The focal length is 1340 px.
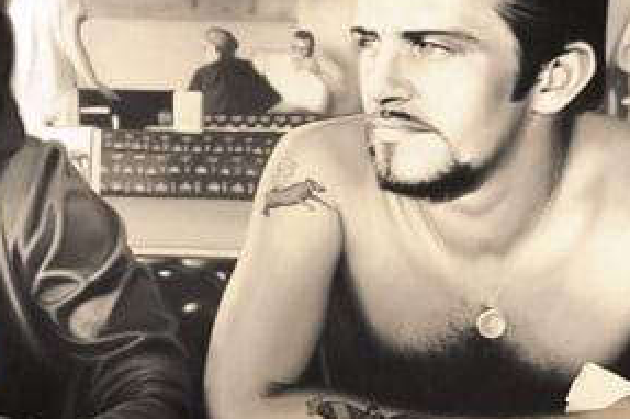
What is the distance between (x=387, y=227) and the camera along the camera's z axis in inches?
242

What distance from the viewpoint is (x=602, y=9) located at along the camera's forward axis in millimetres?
6327

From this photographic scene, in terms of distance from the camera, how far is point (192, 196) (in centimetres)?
615

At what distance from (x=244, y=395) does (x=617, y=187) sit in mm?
1921

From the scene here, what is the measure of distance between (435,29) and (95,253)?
187 centimetres

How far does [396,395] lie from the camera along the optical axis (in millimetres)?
5954

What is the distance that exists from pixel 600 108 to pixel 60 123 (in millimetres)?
2475

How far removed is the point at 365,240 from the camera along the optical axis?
6.12 meters

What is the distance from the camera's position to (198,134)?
6.20 metres

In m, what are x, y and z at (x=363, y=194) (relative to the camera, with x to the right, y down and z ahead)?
(0.22, -0.07, 6.17)

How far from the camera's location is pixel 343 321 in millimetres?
6041

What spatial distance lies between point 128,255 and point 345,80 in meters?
1.28

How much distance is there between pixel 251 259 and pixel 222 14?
45.8 inches

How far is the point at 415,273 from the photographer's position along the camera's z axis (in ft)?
19.9

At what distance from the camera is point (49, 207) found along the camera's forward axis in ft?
20.1

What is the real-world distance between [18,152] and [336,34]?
158 cm

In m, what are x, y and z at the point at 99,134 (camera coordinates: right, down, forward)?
(-1.00, -0.35, 6.19)

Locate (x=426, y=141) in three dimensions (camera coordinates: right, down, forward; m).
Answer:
(0.51, -0.31, 6.21)
